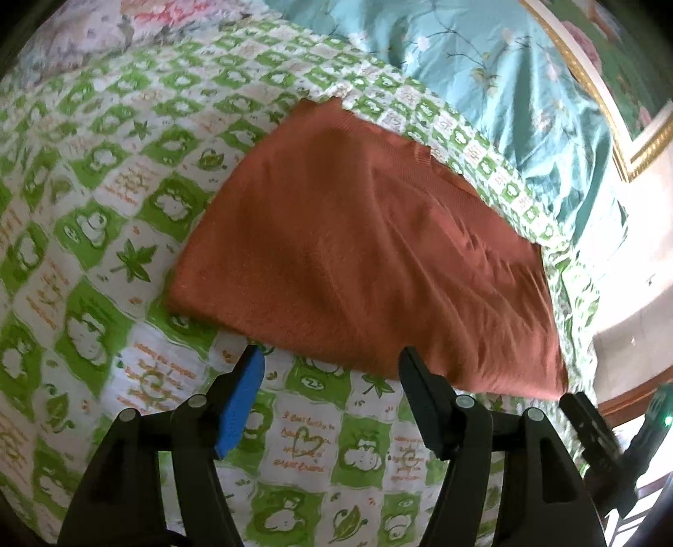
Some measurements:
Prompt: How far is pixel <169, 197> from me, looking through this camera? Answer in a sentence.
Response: The estimated depth of pixel <169, 197> from the camera is 13.2 centimeters.

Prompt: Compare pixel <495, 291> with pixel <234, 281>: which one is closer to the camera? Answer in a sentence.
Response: Between pixel <234, 281> and pixel <495, 291>, the nearer to the camera turns out to be pixel <234, 281>.

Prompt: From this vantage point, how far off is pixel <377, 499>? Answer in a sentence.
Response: The camera is separated from pixel <377, 499> by 11.5 centimeters.

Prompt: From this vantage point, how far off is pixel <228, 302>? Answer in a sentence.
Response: The estimated depth of pixel <228, 302> from the camera is 11.5 centimeters.

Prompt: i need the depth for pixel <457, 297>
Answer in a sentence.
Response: The distance from the camera to pixel <457, 297> is 18.3 centimeters.

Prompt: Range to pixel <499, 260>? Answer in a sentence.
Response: The distance from the camera to pixel <499, 260> is 30.2 centimeters.

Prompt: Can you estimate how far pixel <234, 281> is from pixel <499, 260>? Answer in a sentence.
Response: Measured point to point, pixel <499, 260> and pixel <234, 281> are 33.3 centimeters apart.

